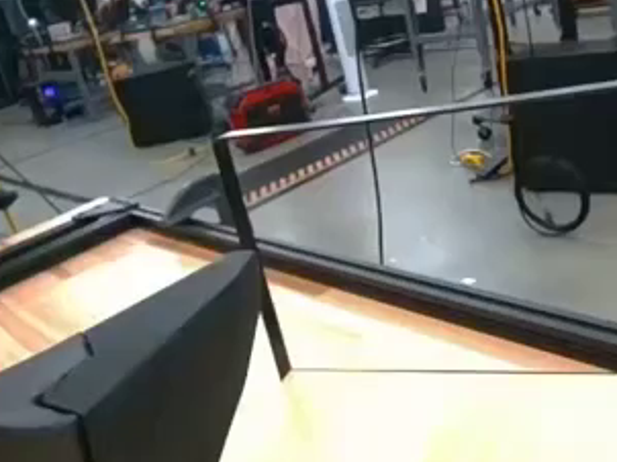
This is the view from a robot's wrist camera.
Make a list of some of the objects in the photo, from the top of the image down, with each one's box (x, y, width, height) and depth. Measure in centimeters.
1. wooden top desk: [25, 10, 220, 45], 443.8 cm
2. black box: [114, 63, 98, 84], 446.6 cm

